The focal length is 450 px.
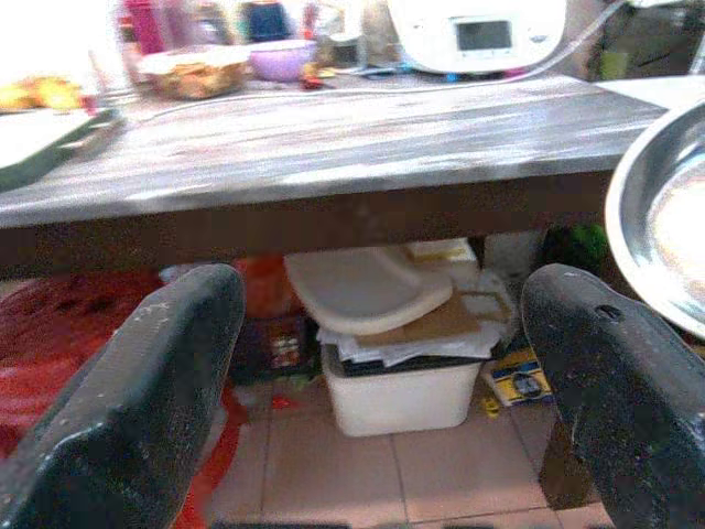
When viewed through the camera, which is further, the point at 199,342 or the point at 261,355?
the point at 261,355

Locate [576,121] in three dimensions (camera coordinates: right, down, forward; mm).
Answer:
(244, -158, 491)

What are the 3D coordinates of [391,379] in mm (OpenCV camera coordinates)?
(69, 223, 865)

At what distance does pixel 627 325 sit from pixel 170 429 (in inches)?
2.87

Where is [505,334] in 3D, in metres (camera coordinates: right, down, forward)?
(0.297, 0.140, 0.890)

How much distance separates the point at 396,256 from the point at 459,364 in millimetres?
289

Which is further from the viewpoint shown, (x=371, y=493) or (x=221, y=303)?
(x=371, y=493)

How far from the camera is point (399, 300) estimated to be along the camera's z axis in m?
0.911

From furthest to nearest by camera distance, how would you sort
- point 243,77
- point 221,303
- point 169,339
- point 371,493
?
point 371,493 → point 243,77 → point 221,303 → point 169,339

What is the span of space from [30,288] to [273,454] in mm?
568

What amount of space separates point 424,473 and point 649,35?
3.153ft

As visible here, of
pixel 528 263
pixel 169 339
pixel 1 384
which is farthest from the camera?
pixel 528 263

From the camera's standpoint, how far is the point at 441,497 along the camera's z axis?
2.847 ft

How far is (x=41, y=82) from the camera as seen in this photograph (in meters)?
0.660

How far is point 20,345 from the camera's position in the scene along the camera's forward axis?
618mm

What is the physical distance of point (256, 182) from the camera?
0.395 meters

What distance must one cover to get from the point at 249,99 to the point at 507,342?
0.661m

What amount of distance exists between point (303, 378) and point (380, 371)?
351 mm

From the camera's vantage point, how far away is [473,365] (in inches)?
34.17

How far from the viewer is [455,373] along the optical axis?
0.870 meters

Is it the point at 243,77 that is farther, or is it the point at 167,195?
the point at 243,77

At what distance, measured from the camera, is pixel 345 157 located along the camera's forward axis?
1.430 feet

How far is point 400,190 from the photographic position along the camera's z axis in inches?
16.04
